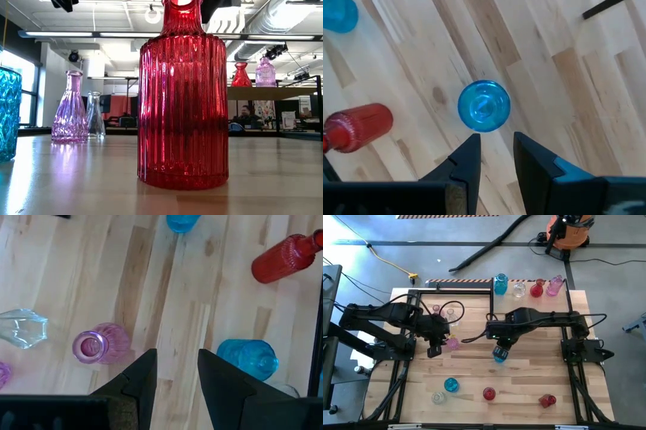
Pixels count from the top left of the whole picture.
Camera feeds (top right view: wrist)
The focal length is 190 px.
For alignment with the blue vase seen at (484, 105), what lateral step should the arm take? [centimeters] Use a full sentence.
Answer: I need to move sideways to line up with the blue vase seen at (484, 105), and the move is 0.3 cm left.
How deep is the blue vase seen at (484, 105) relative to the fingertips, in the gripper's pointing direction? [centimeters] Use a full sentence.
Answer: The remaining forward travel before the fingers are even with the blue vase seen at (484, 105) is 13.1 cm.
